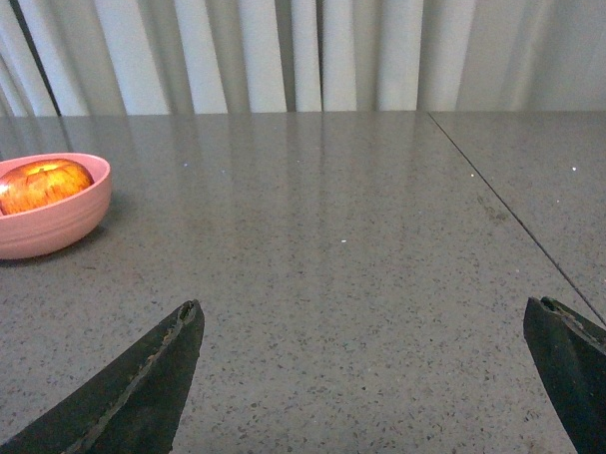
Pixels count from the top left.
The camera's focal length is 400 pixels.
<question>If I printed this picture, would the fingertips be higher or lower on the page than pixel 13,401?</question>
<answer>higher</answer>
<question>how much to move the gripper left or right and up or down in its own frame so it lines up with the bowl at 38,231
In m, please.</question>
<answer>0.226 left; 0.091 down</answer>
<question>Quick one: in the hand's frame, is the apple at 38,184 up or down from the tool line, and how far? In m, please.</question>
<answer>0.070 down</answer>
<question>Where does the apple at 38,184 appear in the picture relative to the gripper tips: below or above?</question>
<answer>above</answer>
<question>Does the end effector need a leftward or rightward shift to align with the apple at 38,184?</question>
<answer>left</answer>
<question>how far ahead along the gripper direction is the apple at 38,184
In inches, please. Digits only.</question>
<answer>8.8</answer>
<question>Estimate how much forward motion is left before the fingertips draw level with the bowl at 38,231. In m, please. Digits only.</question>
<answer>0.182</answer>
